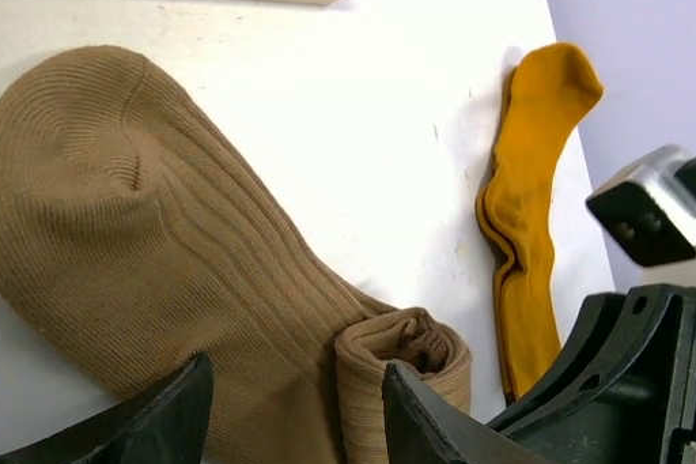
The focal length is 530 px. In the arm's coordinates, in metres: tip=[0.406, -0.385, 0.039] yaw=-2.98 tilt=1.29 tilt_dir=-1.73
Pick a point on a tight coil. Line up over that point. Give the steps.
Tight coil: at (367, 419)
Spot straight below the gripper: (246, 380)
Gap right in the picture ≈ 0.033 m
Gap up in the picture ≈ -0.010 m
Picture right, in the arm's axes = (cos(yaw), sin(yaw)) = (cos(-2.98), sin(-2.98)) = (-0.987, -0.161)
Picture up, in the arm's axes = (-sin(yaw), cos(yaw)) = (0.161, -0.987)
Move = gap right * picture right + gap up * picture up = 0.033 * (-0.987, -0.161) + (-0.010) * (0.161, -0.987) = (-0.034, 0.005) m
Target = tip + move = (0.406, -0.385) + (-0.034, 0.005) = (0.372, -0.380) m
Distance to move = sqrt((-0.034)^2 + 0.005^2) = 0.034 m
Lined up to begin with (within 0.02 m)? 0.034 >= 0.02, so no
